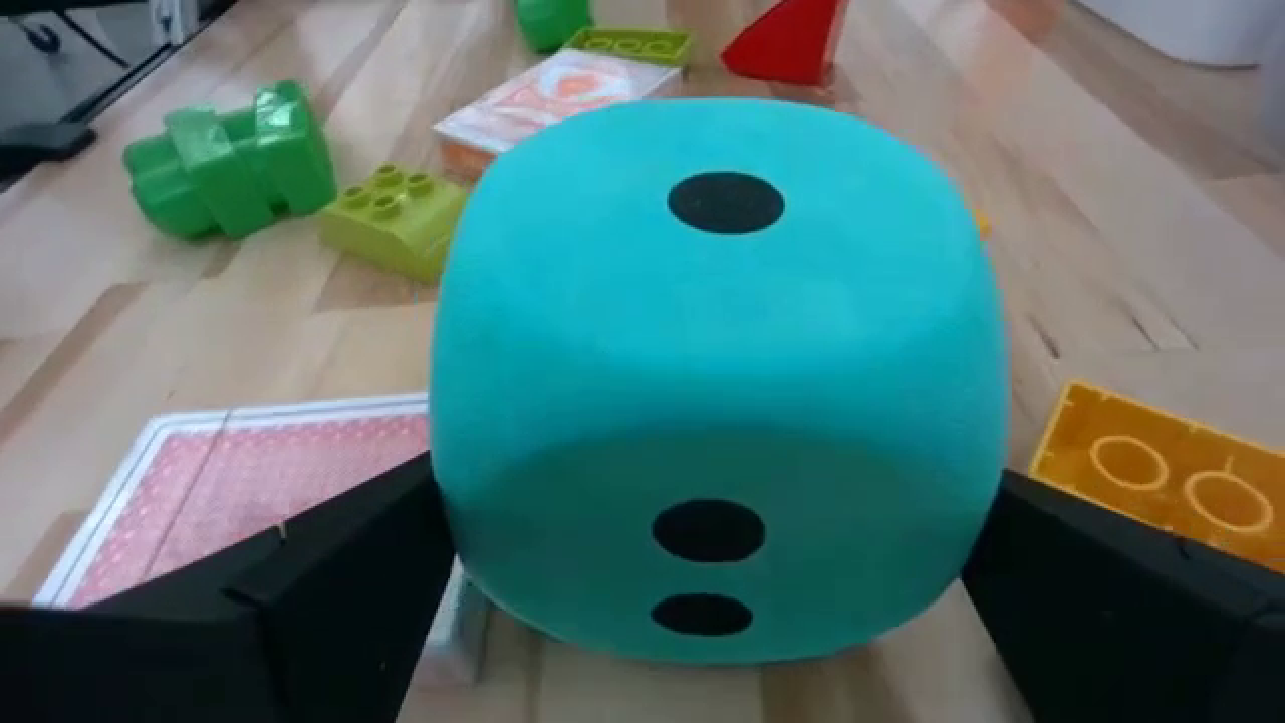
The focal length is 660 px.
To reach the cyan die, the pink-backed card pack would have to move horizontally in the image, toward the right.
With the pink-backed card pack as reference, camera depth of the cyan die: closer.
